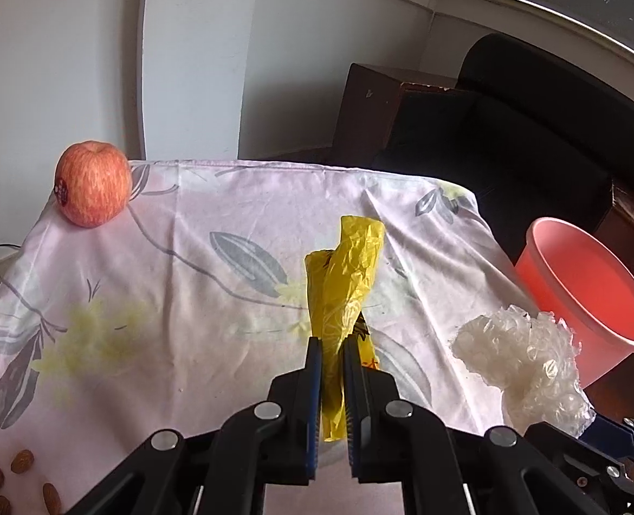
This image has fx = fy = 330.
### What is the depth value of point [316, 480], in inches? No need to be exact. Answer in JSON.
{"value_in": 6}

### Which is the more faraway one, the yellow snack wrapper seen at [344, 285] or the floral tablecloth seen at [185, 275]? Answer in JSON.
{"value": "floral tablecloth"}

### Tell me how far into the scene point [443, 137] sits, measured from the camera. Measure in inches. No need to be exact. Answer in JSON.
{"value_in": 39}

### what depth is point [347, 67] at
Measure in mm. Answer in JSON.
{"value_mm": 1214}

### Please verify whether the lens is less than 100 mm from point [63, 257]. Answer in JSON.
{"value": false}

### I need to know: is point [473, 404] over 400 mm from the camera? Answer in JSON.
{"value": false}

